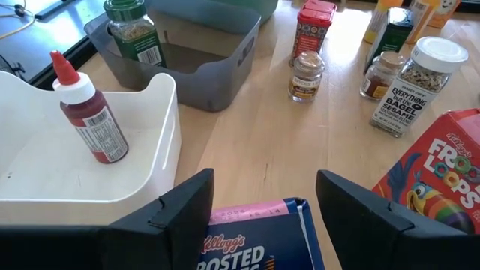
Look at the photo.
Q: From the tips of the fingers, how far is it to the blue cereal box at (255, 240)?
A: About 2.6 centimeters.
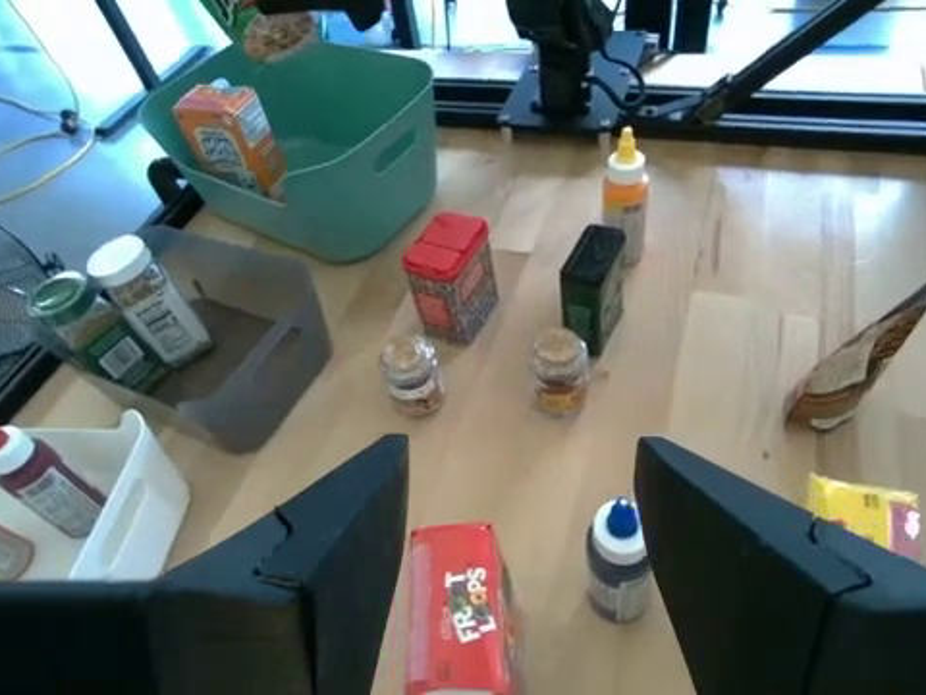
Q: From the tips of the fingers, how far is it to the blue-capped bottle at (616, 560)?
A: About 20.8 centimeters.
